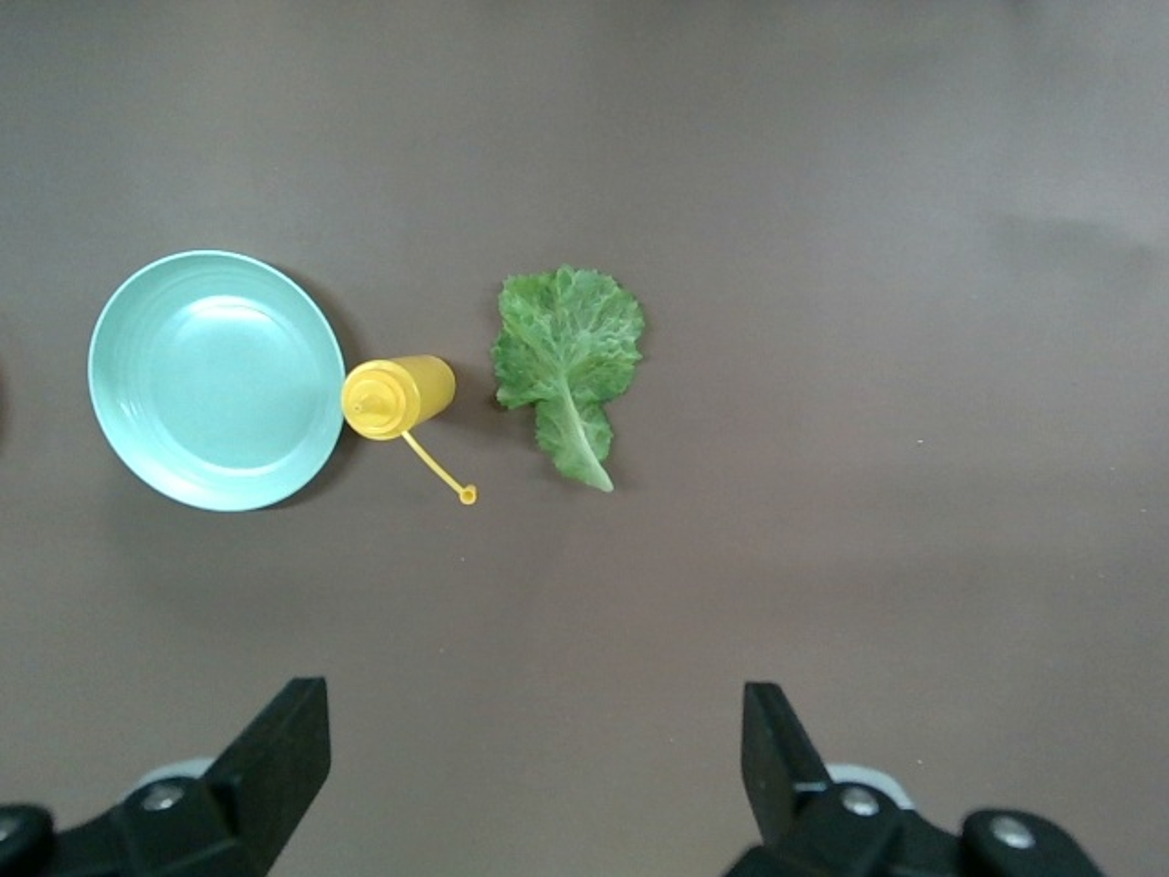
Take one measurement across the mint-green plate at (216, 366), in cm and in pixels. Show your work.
Actual size ≈ 19.7 cm
Edges: (217, 251), (217, 508)
Size in the image = 508 - 251 = 257 px
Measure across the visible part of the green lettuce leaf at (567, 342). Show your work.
Actual size ≈ 14.1 cm
Edges: (551, 455), (578, 270)
Size in the image = √((578 - 551)² + (455 - 270)²) = 187 px
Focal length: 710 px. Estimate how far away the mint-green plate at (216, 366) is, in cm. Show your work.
Distance from the camera = focal length · actual size / size in the image = 710 · 19.7 / 257 = 54.4 cm
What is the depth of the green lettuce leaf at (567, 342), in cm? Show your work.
Distance from the camera = focal length · actual size / size in the image = 710 · 14.1 / 187 = 53.5 cm
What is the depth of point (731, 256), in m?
0.54
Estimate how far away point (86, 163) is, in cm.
53.5
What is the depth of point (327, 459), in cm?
56.8
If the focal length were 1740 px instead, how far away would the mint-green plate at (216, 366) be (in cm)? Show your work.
Distance from the camera = focal length · actual size / size in the image = 1740 · 19.7 / 257 = 133.4 cm
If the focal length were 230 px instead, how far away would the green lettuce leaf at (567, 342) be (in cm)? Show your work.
Distance from the camera = focal length · actual size / size in the image = 230 · 14.1 / 187 = 17.3 cm
